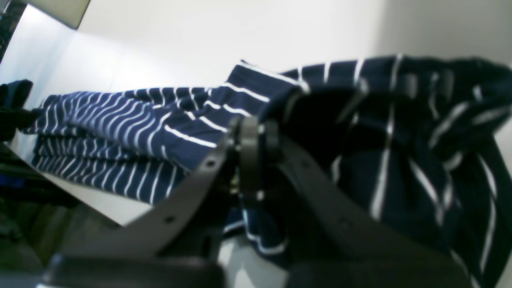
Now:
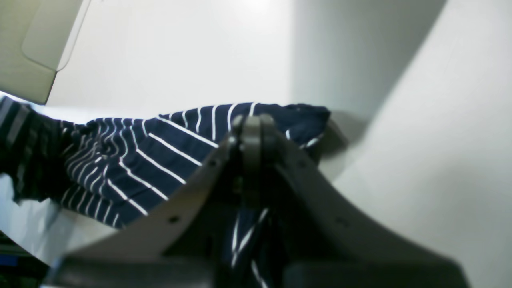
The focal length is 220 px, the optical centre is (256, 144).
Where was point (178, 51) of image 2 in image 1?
out of view
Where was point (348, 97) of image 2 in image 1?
hidden
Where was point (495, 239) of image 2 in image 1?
out of view
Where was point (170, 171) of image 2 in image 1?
[217, 122]
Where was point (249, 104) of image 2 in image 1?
[324, 66]
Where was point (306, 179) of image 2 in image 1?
on the gripper
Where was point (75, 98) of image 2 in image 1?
[112, 25]
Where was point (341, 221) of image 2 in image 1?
on the gripper
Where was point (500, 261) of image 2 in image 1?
out of view
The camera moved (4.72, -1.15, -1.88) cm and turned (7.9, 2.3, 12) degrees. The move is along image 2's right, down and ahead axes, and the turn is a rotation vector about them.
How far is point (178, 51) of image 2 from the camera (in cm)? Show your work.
In image 1: out of view, so can't triangulate
Depth by eye ≈ 34.3 cm
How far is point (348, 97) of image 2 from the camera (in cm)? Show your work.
In image 1: hidden, so can't triangulate
Depth by eye ≈ 20.4 cm
